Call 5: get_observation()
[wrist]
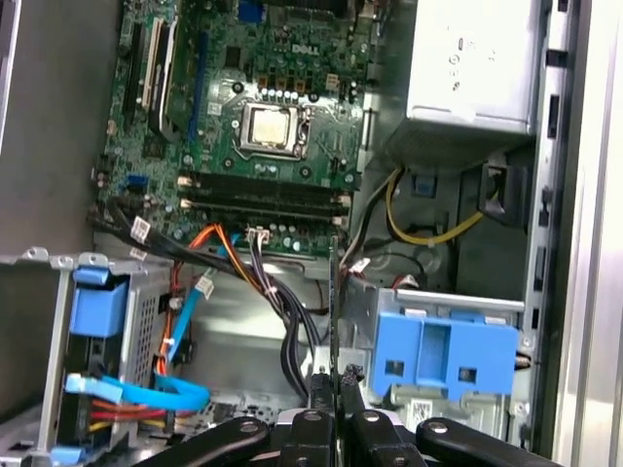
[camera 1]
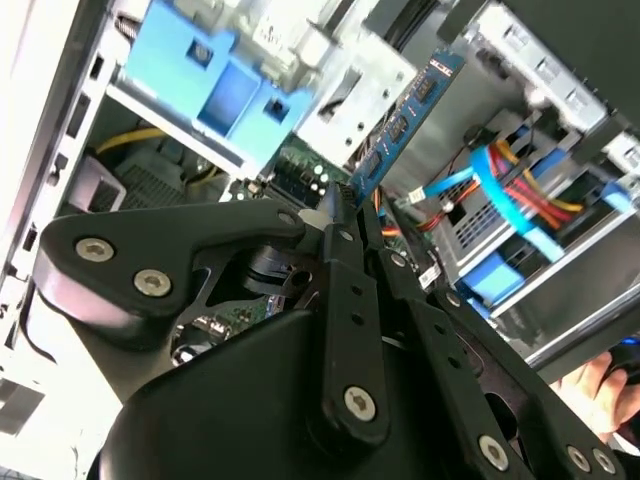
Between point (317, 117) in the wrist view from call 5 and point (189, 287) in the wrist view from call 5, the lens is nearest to point (189, 287) in the wrist view from call 5.
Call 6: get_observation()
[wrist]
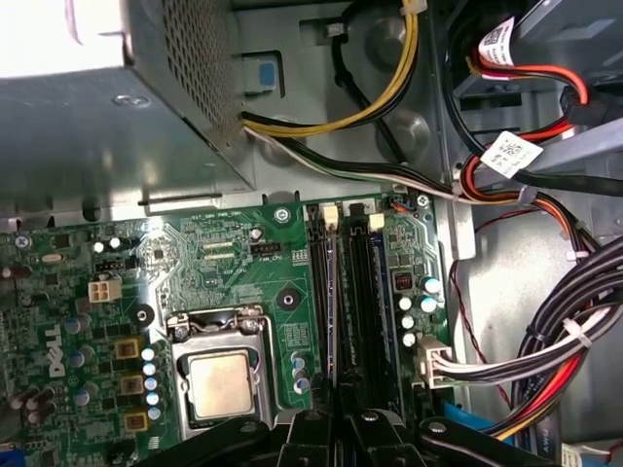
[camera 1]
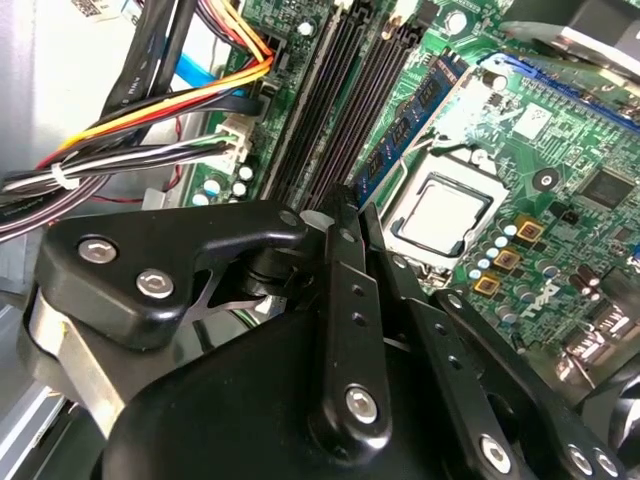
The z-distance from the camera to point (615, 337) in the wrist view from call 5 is 15.6 inches.
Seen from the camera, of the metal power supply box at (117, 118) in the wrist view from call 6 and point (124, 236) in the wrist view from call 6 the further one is point (124, 236) in the wrist view from call 6.
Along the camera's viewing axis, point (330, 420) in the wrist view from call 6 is 4.2 inches out.
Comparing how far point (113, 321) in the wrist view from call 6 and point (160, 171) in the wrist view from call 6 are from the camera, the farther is point (113, 321) in the wrist view from call 6.
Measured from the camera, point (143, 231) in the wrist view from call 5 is 11.7 inches away.
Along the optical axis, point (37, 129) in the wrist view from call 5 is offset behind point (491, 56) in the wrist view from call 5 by 1.6 inches.
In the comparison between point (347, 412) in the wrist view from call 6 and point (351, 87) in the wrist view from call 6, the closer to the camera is point (347, 412) in the wrist view from call 6.
